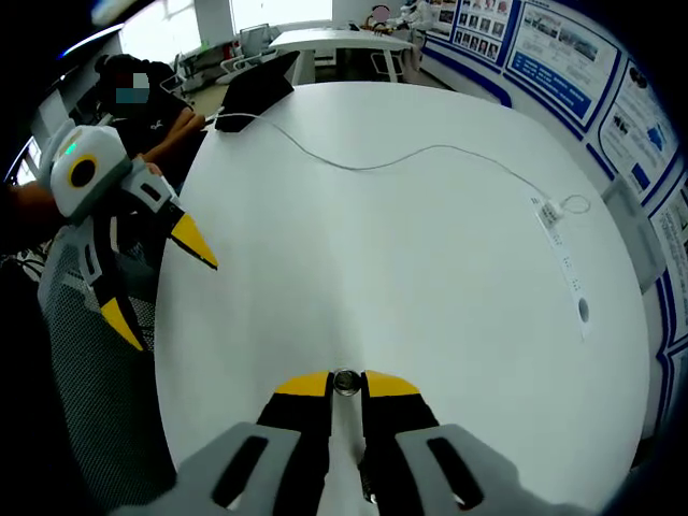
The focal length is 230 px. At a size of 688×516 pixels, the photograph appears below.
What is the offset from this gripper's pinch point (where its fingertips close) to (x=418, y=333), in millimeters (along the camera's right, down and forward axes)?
(62, 2, 73)

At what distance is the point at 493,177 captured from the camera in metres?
0.308

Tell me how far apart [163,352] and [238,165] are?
0.912 feet

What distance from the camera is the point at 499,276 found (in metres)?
0.227

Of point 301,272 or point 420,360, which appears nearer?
point 420,360

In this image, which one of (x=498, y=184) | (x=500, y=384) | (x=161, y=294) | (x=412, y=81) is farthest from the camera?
(x=412, y=81)

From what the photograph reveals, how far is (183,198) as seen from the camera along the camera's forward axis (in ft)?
0.874

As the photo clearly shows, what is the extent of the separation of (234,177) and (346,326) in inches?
10.08

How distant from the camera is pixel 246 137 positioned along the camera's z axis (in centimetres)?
33.1

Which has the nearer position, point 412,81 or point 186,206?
point 186,206

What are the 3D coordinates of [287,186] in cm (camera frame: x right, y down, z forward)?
(-7.8, -10.1, 27.3)

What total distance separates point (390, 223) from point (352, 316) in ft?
0.377

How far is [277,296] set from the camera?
21.0 cm

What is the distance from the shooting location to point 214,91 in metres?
2.180

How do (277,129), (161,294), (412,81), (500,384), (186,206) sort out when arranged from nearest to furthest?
1. (500,384)
2. (161,294)
3. (186,206)
4. (277,129)
5. (412,81)

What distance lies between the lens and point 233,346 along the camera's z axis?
0.608ft

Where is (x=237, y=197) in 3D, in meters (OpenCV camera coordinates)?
(-0.146, -0.090, 0.265)

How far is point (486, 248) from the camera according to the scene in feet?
0.798

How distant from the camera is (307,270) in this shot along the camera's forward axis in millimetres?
223

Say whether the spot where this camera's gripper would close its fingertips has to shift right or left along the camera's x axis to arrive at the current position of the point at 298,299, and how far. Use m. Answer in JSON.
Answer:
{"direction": "left", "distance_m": 0.051}

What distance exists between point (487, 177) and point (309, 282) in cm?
32.6

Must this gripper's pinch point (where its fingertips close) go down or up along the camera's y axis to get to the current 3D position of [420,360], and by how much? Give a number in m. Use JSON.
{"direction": "down", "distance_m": 0.025}

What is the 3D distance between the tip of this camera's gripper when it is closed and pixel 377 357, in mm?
69

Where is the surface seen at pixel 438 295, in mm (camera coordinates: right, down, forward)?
(91, 30, 216)

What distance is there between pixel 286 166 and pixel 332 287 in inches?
7.55

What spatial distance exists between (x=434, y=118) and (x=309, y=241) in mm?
392

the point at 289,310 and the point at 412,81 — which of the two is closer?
the point at 289,310
